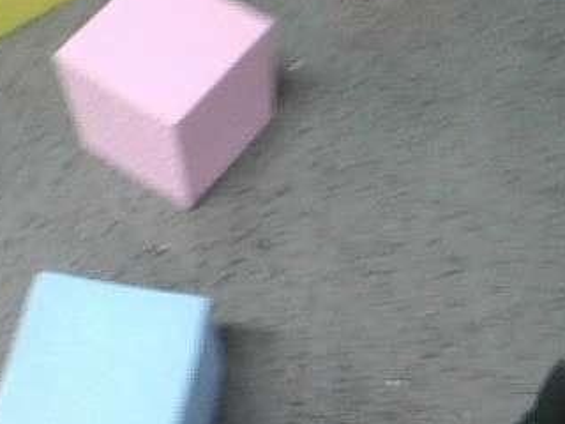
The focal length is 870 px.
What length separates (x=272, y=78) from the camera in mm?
368

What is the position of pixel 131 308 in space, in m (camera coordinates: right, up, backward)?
(-0.048, -0.031, -0.274)

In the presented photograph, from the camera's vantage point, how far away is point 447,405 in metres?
0.32

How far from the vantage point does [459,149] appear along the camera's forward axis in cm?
38.1

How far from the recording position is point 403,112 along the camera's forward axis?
1.287 feet

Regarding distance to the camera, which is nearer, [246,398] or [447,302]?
[246,398]

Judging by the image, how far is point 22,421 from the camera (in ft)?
0.83

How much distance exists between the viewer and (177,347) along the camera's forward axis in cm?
26.6

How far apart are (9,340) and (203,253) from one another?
0.09 meters

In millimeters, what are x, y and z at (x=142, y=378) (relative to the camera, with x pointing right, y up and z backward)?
(-43, -51, -261)

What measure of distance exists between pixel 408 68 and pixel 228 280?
0.437 feet

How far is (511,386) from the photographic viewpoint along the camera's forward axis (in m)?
0.32

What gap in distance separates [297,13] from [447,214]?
128 mm

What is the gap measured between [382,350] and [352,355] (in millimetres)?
12

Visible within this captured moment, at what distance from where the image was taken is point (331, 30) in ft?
1.37

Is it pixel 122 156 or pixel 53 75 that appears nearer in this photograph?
pixel 122 156

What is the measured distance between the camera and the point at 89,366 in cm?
26.3

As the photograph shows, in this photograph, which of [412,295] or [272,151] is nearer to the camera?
[412,295]

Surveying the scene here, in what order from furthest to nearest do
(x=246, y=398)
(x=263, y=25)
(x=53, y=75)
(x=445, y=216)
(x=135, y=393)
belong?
(x=53, y=75) > (x=445, y=216) > (x=263, y=25) > (x=246, y=398) > (x=135, y=393)

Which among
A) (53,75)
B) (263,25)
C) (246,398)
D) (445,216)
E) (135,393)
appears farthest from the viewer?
(53,75)

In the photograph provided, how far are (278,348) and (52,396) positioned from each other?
0.330 ft

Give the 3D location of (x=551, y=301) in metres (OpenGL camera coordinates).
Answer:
(0.102, -0.034, -0.343)
